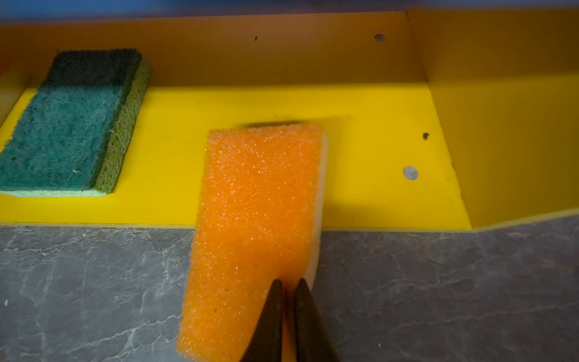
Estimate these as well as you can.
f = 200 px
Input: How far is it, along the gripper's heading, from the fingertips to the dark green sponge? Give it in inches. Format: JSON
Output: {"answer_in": 3.1}
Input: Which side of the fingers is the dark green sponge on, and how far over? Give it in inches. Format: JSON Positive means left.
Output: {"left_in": 5.8}
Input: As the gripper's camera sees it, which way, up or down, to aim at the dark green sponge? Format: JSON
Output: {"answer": "up"}
